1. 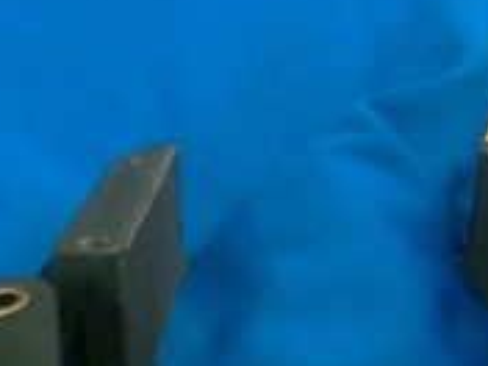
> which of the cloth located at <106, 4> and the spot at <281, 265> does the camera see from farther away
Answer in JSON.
{"result": "cloth located at <106, 4>"}
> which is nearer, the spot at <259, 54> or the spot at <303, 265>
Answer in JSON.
{"result": "spot at <303, 265>"}
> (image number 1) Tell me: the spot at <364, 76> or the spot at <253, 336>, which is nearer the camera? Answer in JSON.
{"result": "spot at <253, 336>"}
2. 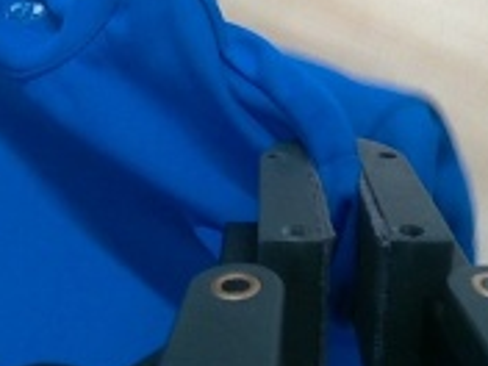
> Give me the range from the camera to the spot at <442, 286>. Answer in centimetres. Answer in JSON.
{"result_cm": 7.5}
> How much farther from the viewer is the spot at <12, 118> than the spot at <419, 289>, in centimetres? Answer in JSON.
{"result_cm": 13.8}
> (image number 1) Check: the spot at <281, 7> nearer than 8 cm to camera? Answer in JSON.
{"result": false}
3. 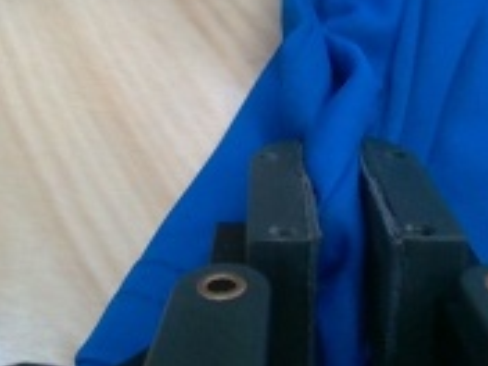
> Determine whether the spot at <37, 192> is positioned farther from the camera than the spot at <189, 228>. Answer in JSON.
{"result": true}
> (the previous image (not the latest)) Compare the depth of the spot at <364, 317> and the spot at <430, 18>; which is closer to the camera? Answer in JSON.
{"result": "spot at <364, 317>"}
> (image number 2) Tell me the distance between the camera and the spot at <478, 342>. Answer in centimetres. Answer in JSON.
{"result_cm": 6.3}
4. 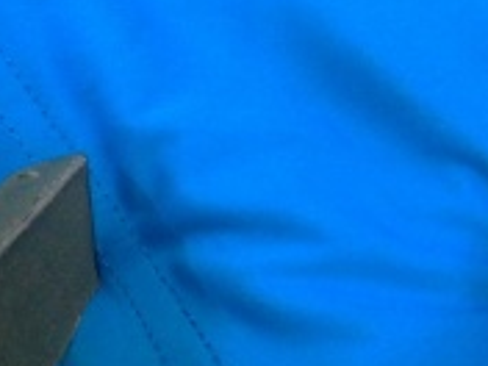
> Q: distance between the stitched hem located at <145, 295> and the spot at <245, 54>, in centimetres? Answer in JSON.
{"result_cm": 5.7}
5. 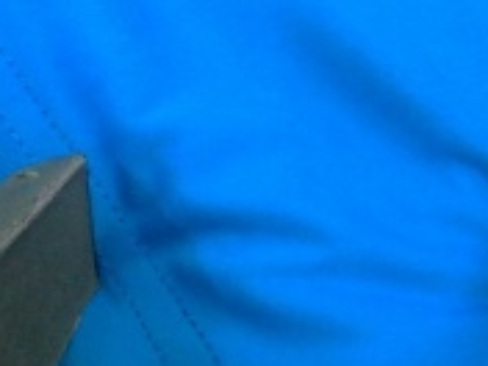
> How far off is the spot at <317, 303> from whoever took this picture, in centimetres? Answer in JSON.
{"result_cm": 10.5}
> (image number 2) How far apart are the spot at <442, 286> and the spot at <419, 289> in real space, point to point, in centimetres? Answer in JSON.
{"result_cm": 0.3}
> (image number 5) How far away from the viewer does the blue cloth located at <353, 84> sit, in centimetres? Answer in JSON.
{"result_cm": 13.0}
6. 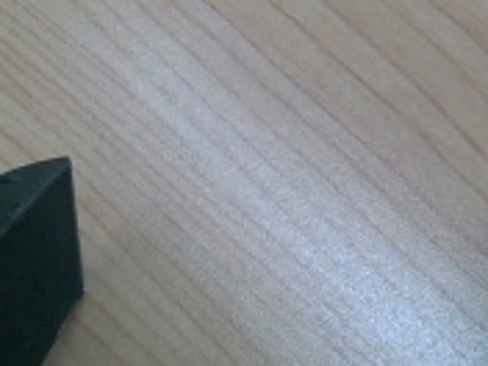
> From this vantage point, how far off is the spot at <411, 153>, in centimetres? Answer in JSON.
{"result_cm": 11.1}
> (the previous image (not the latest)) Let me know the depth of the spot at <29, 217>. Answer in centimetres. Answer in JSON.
{"result_cm": 7.8}
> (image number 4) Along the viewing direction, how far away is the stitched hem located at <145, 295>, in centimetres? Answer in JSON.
{"result_cm": 10.4}
